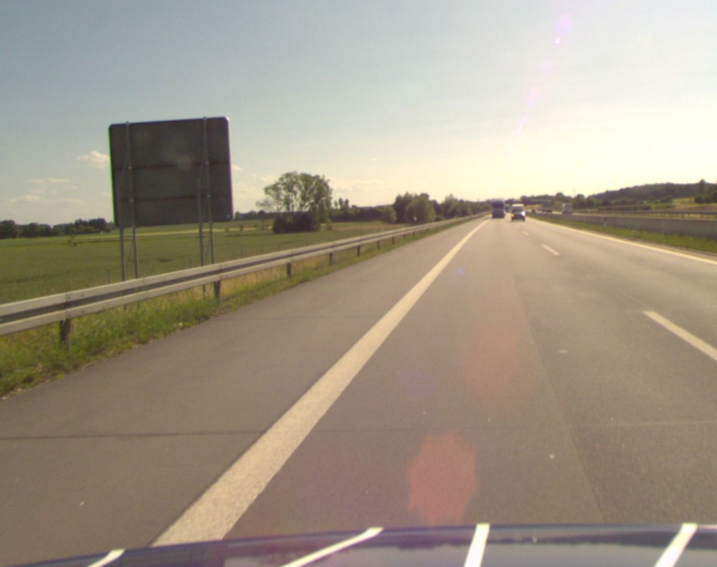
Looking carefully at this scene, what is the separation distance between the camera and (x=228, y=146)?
47.8ft

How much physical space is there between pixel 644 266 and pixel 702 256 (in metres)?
3.65

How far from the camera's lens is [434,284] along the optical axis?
1435 cm

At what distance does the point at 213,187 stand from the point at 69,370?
7902mm

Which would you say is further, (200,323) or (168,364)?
(200,323)

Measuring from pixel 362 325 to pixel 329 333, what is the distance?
2.00 feet

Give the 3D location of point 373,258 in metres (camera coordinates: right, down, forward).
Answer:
(0.70, -0.93, 22.69)

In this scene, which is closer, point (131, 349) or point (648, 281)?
point (131, 349)

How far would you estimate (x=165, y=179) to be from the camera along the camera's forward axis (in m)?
15.0

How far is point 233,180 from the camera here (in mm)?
14667

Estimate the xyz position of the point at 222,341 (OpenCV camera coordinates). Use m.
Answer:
(-1.74, 0.74, 8.93)

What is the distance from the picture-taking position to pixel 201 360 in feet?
25.8

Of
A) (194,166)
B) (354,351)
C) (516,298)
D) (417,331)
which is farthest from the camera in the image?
(194,166)

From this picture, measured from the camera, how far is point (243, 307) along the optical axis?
12.0 m

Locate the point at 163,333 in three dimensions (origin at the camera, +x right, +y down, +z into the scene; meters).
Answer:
(-2.59, 0.64, 9.35)

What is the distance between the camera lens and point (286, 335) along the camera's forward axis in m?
9.01

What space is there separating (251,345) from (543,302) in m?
5.08

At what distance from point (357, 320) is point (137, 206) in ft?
24.9

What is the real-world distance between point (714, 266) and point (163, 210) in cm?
1380

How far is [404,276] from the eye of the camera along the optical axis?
16095mm

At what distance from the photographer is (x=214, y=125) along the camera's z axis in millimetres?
14573

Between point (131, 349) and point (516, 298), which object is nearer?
point (131, 349)

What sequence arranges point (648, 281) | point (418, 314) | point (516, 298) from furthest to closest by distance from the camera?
point (648, 281)
point (516, 298)
point (418, 314)
